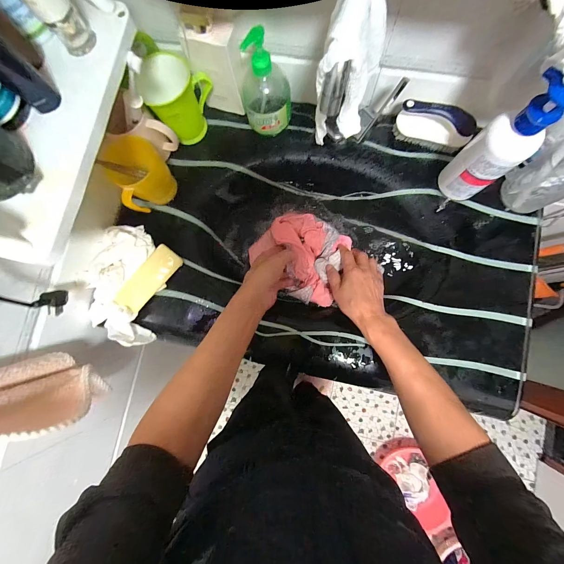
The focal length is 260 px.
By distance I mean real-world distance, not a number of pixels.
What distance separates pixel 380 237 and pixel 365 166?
0.461 feet

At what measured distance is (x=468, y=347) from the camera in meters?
0.450

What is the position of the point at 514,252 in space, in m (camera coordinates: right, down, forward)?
(0.408, -0.051, 0.461)

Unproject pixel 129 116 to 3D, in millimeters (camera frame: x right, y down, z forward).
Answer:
(-249, -269, 428)

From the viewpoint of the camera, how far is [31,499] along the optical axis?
45.3cm

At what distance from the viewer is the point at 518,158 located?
1.201 ft

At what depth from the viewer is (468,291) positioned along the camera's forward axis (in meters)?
0.472

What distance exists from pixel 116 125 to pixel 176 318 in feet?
1.135

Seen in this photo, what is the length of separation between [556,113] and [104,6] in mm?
545

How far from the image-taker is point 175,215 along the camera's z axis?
0.515 metres

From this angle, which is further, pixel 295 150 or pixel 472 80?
pixel 295 150

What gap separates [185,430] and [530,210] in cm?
64.8

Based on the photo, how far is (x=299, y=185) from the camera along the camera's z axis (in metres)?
0.565

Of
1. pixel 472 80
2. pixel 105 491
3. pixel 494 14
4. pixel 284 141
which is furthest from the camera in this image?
pixel 284 141

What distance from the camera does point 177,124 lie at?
18.69 inches

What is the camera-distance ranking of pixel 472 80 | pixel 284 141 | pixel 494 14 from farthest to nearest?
pixel 284 141, pixel 472 80, pixel 494 14

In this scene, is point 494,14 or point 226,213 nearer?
point 494,14

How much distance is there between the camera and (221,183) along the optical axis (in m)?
0.538

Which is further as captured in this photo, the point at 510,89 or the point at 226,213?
the point at 226,213

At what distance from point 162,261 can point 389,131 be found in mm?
496

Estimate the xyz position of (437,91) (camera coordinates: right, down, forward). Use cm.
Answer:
(25.9, -31.8, 43.9)

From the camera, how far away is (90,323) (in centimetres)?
50.4

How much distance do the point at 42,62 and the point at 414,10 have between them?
476mm
